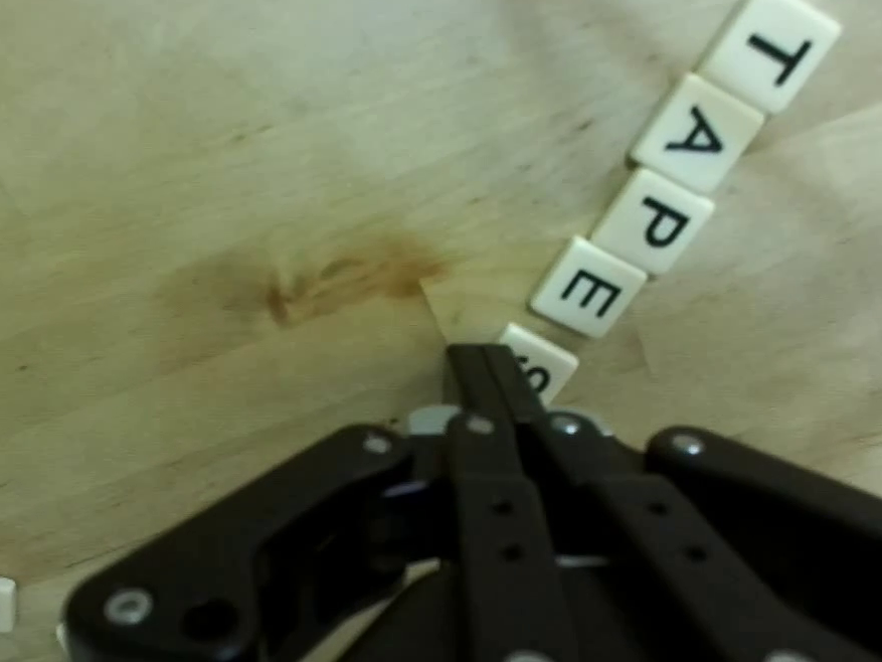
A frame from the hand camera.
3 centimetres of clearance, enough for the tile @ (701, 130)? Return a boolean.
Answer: True
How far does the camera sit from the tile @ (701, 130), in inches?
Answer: 5.8
